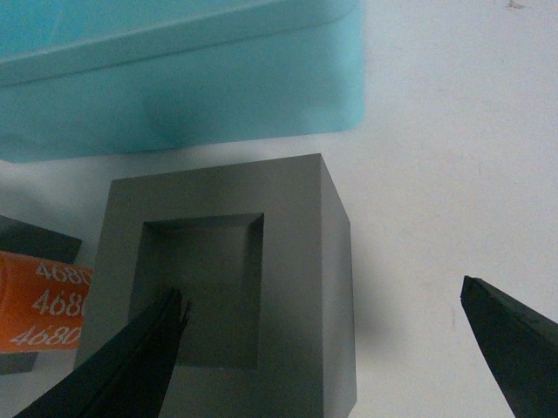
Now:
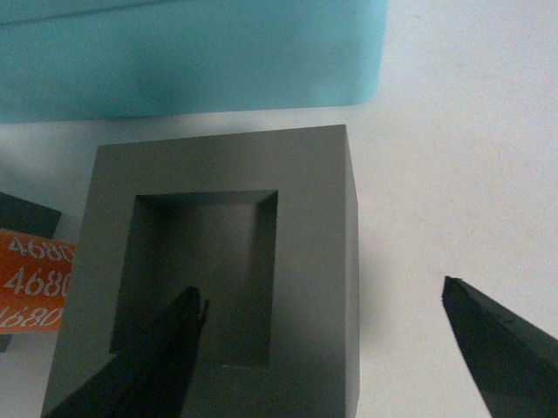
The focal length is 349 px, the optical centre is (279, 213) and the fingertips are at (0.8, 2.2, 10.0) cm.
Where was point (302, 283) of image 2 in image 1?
[284, 295]
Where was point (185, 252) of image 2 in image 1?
[186, 272]
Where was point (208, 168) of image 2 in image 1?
[204, 196]
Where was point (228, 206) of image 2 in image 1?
[224, 229]
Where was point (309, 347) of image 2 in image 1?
[292, 349]
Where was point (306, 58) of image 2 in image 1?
[295, 95]
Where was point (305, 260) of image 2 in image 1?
[287, 274]
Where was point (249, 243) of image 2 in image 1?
[242, 261]
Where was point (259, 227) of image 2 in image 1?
[250, 247]
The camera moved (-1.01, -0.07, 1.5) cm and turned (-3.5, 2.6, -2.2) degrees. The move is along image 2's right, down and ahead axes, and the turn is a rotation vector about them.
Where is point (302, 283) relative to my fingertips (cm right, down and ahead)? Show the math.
In image 1: (284, 295)
Lens distortion: small
With the camera's turn undone = (284, 295) rotated by (3.5, -2.6, 2.2) degrees = (265, 273)
Parallax in x = 265 - 302 = -37 px
Pixels from centre = 265 - 279 = -14 px
Depth = (focal length * move right - pixels from centre * move ahead) / parallax = (349 * (-1.01) - (-14) * 1.5) / (-37) = (-352.49 - (-21)) / (-37) = -331.49 / (-37) = 9.0 cm
Right of the camera = (x - centre x) * depth / focal length = (302 - 279) * 9.0 / 349 = 0.6 cm
Down from the camera = (y - centre y) * depth / focal length = (283 - 213) * 9.0 / 349 = 1.8 cm
Offset = (right, down, depth) - fingertips = (0.6, 1.8, 9.0) - (0.8, 2.2, 10.0) = (-0.2, -0.4, -1.0) cm
Between the fingers? yes
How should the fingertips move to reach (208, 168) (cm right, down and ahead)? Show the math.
In image 1: (204, 196)
Lens distortion: small
With the camera's turn undone = (204, 196) rotated by (3.5, -2.6, 2.2) degrees = (188, 171)
Parallax in x = 188 - 208 = -20 px
Pixels from centre = 188 - 279 = -91 px
Depth = (focal length * move right - pixels from centre * move ahead) / parallax = (349 * (-1.01) - (-91) * 1.5) / (-20) = (-352.49 - (-136.5)) / (-20) = -215.99 / (-20) = 10.8 cm
Right of the camera = (x - centre x) * depth / focal length = (208 - 279) * 10.8 / 349 = -2.2 cm
Down from the camera = (y - centre y) * depth / focal length = (168 - 213) * 10.8 / 349 = -1.4 cm
Offset = (right, down, depth) - fingertips = (-2.2, -1.4, 10.8) - (0.8, 2.2, 10.0) = (-3.0, -3.6, 0.8) cm
Between the fingers? no
